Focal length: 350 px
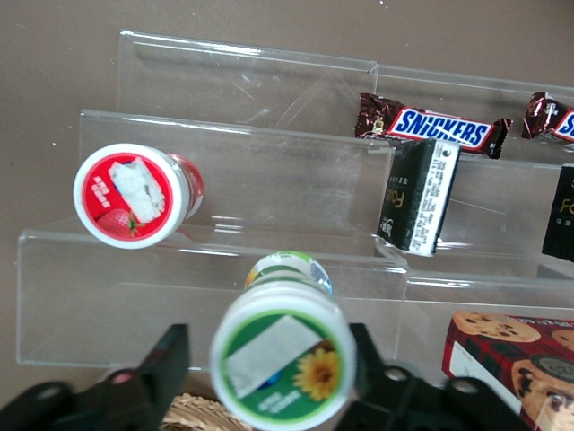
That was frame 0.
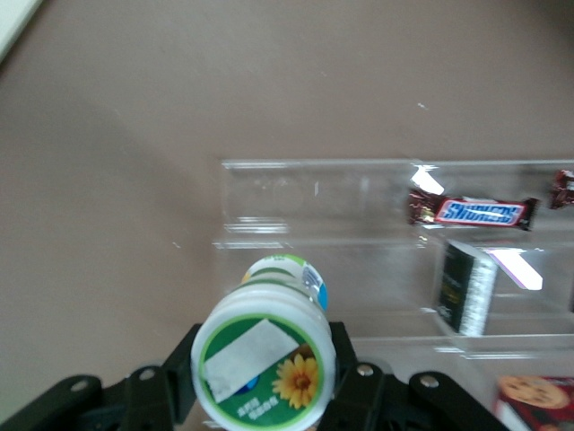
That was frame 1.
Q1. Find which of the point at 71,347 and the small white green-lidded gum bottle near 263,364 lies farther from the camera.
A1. point at 71,347

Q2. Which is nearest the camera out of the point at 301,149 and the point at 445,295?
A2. point at 445,295

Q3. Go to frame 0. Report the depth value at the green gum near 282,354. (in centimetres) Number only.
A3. 12.7

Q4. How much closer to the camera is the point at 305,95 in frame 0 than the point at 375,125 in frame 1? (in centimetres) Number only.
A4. 7.4

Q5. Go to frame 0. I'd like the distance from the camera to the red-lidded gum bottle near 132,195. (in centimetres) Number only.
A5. 17.5

